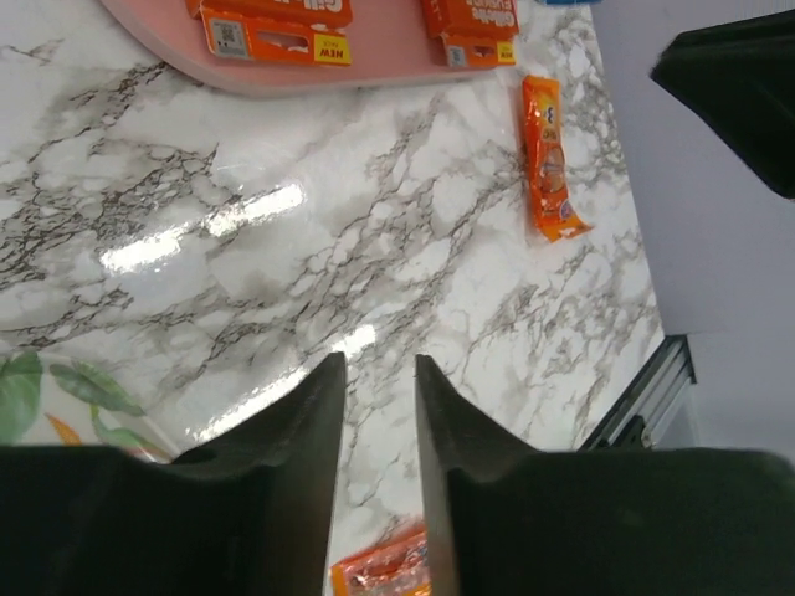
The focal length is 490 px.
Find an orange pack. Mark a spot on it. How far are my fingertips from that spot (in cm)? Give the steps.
Where the fingertips would meet: at (379, 365), depth ≈ 14.9 cm
Orange pack: at (555, 217), depth ≈ 53.0 cm
Forward = object depth - fingertip depth = 53.0 - 14.9 = 38.1 cm
Right of the fingertips ≈ 17.5 cm
Down from the fingertips ≈ -11.3 cm
Straight-line distance = √(forward² + right² + down²) = √(38.1² + 17.5² + (-11.3)²) = 43.4 cm
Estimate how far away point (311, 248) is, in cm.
34.9
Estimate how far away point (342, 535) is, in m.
0.355
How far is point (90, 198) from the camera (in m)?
0.259
